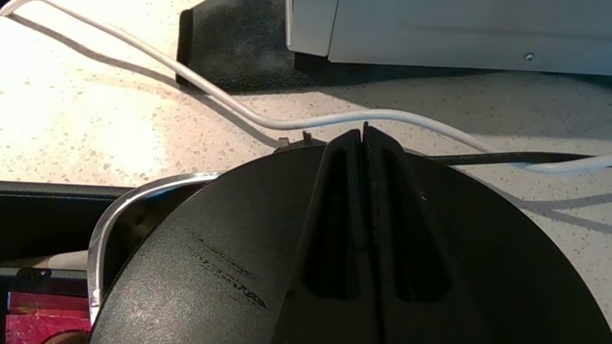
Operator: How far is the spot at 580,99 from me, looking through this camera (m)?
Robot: It's roughly 0.392 metres from the lens.
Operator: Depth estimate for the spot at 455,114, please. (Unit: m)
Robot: Around 0.376 metres.
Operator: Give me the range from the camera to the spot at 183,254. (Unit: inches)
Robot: The spot at 183,254 sits about 4.1 inches away.
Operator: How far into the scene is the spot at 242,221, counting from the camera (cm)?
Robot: Maybe 11.1 centimetres.
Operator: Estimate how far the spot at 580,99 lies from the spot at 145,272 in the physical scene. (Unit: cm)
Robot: Approximately 39.8 centimetres.
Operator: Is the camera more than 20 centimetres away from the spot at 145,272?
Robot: no
